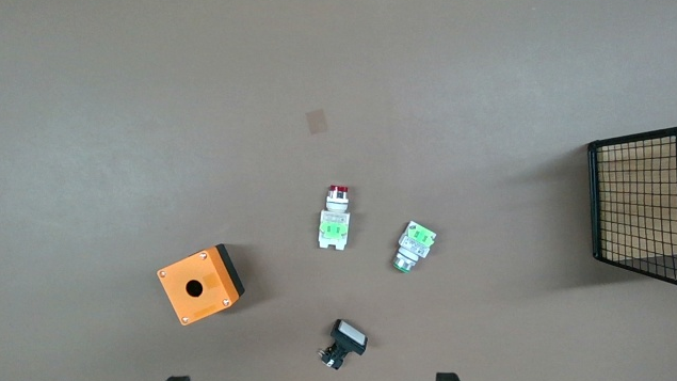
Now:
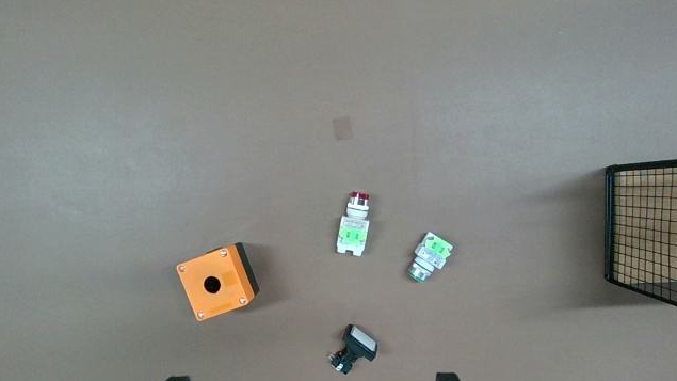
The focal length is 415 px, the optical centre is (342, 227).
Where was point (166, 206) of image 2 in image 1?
[145, 212]
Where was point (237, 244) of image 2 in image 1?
[218, 246]
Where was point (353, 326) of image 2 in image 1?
[341, 320]
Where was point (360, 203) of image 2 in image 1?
[339, 196]
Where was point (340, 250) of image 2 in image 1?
[322, 245]
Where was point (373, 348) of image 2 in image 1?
[363, 342]
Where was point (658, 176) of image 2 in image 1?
[641, 149]
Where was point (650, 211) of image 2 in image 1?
[635, 186]
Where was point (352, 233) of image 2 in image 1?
[333, 227]
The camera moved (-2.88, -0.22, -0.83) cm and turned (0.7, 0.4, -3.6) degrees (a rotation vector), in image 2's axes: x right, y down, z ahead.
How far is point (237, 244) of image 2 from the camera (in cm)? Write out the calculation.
Match in image 1: (218, 246)
Lens distortion: small
Corrected for the turn = (218, 246) rotated by (-0.7, -0.4, 3.6) degrees = (214, 243)
Parallax in x = 214 - 237 = -23 px
Pixels from centre = 214 - 342 = -128 px
Depth = (focal length × move right - pixels from centre × move ahead) / parallax = (415 × (-2.88) - (-128) × (-0.83)) / (-23) = (-1195.2 - 106.24) / (-23) = -1301.44 / (-23) = 56.6 cm
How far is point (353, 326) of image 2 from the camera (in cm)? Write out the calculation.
Match in image 1: (341, 320)
Lens distortion: small
Corrected for the turn = (341, 320) rotated by (-0.7, -0.4, 3.6) degrees = (332, 325)
Parallax in x = 332 - 353 = -21 px
Pixels from centre = 332 - 342 = -10 px
Depth = (focal length × move right - pixels from centre × move ahead) / parallax = (415 × (-2.88) - (-10) × (-0.83)) / (-21) = (-1195.2 - 8.3) / (-21) = -1203.5 / (-21) = 57.3 cm
